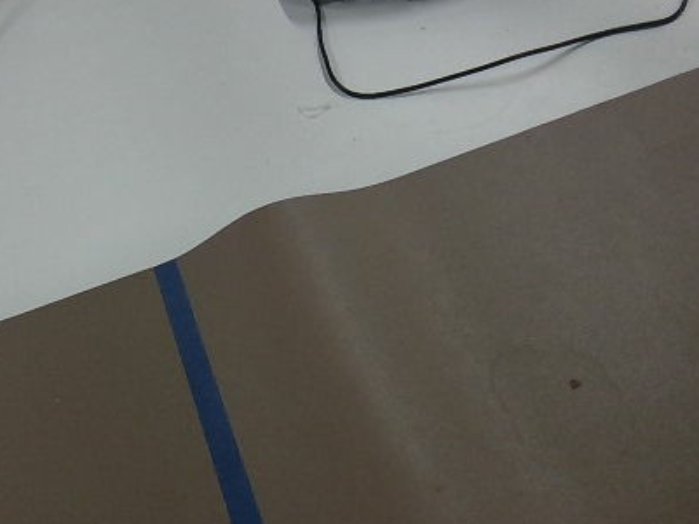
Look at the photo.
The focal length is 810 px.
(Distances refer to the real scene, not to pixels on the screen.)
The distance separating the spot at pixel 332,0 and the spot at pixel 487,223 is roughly 34 cm.
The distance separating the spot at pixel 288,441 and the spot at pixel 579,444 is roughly 10 cm.
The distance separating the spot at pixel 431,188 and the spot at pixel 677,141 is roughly 10 cm.
